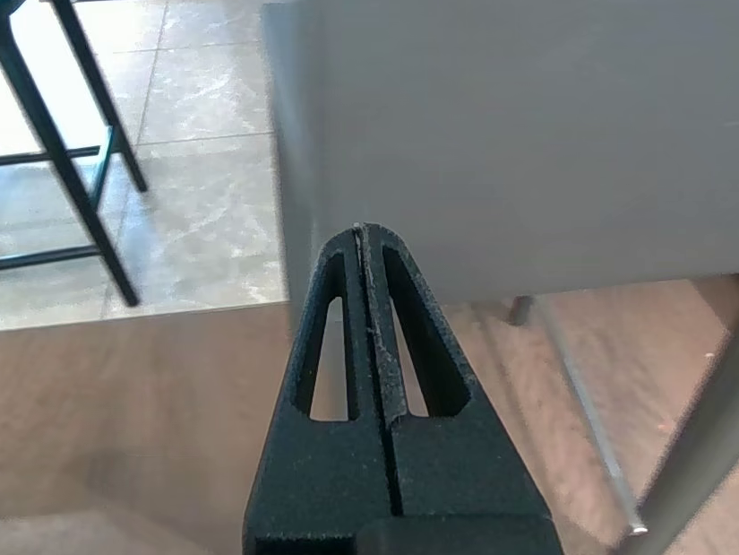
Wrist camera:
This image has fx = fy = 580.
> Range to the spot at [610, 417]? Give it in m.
0.917 m
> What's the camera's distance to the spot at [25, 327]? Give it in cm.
97.9 cm
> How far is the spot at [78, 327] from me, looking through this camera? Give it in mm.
986 mm
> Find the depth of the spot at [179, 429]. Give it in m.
0.864 m
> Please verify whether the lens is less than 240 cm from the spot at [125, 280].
Yes
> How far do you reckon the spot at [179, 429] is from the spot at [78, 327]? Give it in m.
0.297 m
